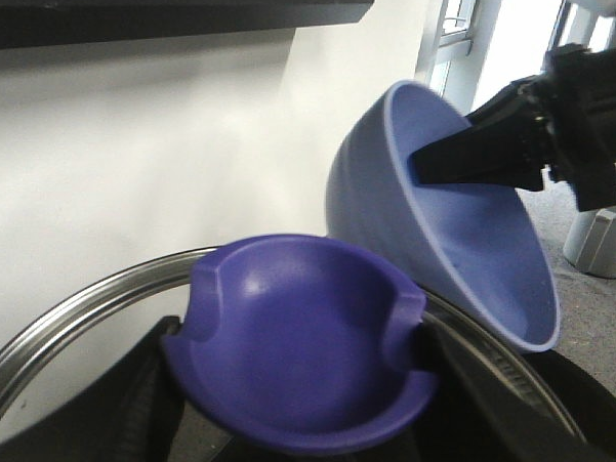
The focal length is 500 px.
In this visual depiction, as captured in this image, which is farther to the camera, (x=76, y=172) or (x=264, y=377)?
(x=76, y=172)

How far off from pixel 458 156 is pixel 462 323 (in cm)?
14.8

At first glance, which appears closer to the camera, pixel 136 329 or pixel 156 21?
pixel 156 21

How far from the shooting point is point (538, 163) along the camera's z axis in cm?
28.4

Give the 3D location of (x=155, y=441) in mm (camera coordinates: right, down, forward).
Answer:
(-28, 38, 93)

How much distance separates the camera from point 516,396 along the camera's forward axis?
85 millimetres

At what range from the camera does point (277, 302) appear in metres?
0.125

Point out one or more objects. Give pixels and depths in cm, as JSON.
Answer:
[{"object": "dark-blue lid handle", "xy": [300, 355], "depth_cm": 11.5}, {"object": "tilted light-blue bowl", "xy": [456, 233], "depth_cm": 31.2}]

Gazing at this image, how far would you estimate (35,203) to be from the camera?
300 mm

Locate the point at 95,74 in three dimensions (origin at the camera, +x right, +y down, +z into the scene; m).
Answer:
(-0.128, -0.095, 0.303)

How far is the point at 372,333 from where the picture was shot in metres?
0.119

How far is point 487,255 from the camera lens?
1.006 feet

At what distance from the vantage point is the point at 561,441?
7.2 cm

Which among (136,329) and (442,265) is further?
(136,329)

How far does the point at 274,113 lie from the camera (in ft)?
1.604

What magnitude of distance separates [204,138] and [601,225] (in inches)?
21.00

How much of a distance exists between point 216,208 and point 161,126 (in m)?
0.111

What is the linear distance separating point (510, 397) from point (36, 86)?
28.4 cm
